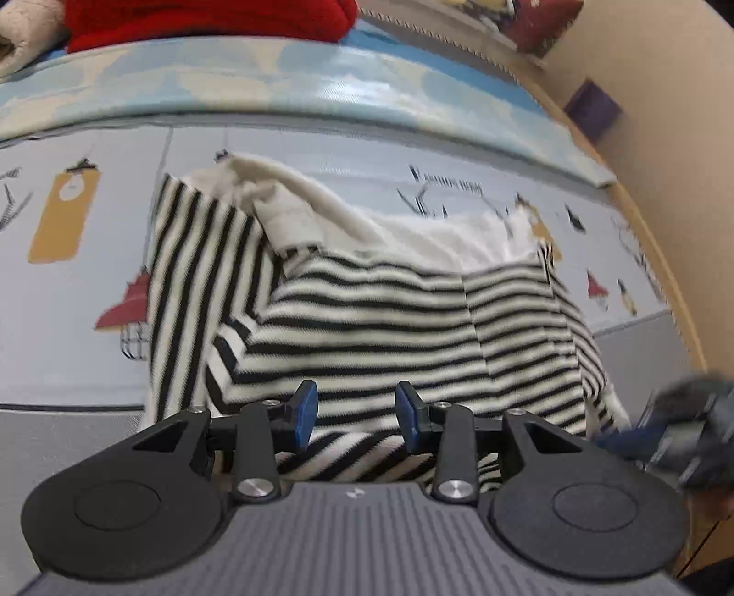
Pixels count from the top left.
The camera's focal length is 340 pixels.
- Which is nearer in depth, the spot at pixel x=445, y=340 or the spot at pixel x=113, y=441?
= spot at pixel x=113, y=441
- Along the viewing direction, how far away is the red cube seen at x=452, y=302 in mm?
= No red cube in this image
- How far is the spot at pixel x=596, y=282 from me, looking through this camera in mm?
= 454
